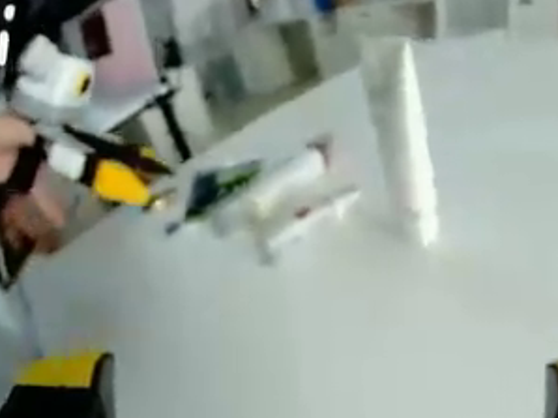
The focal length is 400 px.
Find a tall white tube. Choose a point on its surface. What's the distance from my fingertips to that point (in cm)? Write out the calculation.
Where the fingertips would meet: pixel (362, 342), depth: about 12.8 cm
Tall white tube: pixel (386, 59), depth: about 28.9 cm
Ahead = object depth - fingertip depth = 28.9 - 12.8 = 16.1 cm
Right of the fingertips: about 3.2 cm
Down from the fingertips: about -14.7 cm
Distance = sqrt(ahead^2 + right^2 + down^2) = sqrt(16.1^2 + 3.2^2 + (-14.7)^2) = 22.0 cm
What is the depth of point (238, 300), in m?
0.352
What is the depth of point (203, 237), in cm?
46.9
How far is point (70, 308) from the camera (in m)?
0.399
